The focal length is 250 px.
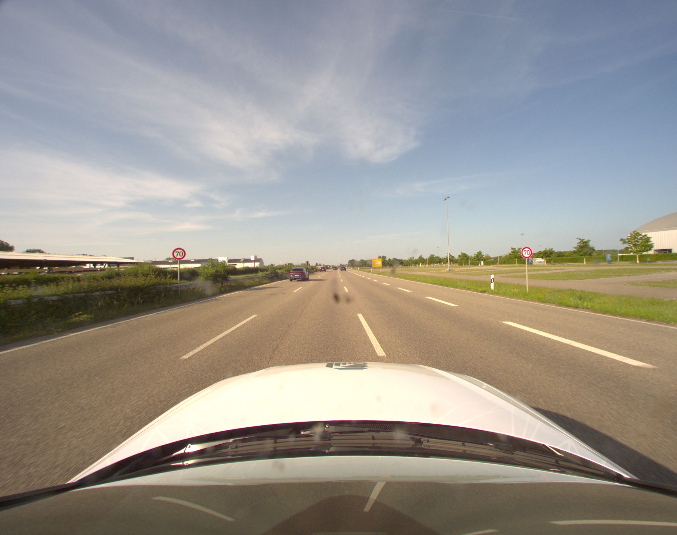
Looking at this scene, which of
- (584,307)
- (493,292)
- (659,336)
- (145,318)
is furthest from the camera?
(493,292)

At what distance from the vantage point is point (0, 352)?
4.81 meters

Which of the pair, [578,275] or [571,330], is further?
[578,275]

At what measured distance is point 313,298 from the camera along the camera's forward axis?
12.6 meters

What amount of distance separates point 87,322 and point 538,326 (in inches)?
477

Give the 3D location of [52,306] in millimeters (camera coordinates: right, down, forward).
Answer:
(-8046, 1101, 7019)

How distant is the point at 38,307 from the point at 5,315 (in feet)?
2.12

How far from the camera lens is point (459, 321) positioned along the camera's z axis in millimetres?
6962

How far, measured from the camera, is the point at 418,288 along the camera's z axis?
59.4ft

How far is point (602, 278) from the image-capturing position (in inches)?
1071

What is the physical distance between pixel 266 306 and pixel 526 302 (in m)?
10.9

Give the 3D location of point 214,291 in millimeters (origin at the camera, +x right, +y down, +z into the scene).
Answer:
(-7687, 1497, 15131)

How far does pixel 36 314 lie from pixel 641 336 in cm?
1444

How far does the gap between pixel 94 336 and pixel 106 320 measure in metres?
2.21

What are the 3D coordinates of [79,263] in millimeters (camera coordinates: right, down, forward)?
(-69179, -763, 66513)

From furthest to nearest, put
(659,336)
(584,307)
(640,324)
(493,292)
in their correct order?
(493,292), (584,307), (640,324), (659,336)

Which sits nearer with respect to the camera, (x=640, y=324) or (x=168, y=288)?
(x=640, y=324)

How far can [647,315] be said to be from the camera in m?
7.11

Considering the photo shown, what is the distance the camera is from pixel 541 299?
1070 cm

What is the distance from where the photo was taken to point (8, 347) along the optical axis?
5.13 metres

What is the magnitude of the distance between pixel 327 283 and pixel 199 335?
61.1ft

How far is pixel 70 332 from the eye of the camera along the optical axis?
20.5 ft

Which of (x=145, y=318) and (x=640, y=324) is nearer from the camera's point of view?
(x=640, y=324)
